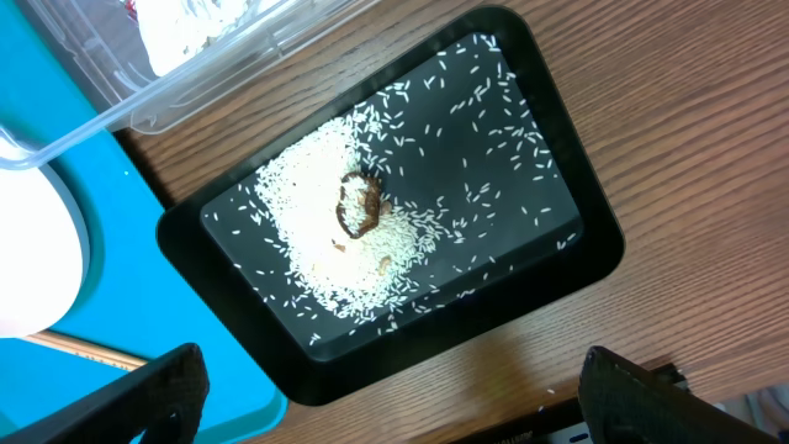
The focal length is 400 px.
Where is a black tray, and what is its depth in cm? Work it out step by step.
Location: (560, 254)
Edge pixels: (239, 339), (569, 122)
Apparent size = √((569 - 239)² + (339 - 122)²) = 395 px
True size ≈ 27.3 cm
Distance from the camera = focal length × true size / apparent size = 400 × 27.3 / 395 = 27.6 cm
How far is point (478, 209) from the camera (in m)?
0.290
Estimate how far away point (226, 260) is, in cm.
31.5
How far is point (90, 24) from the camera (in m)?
0.258
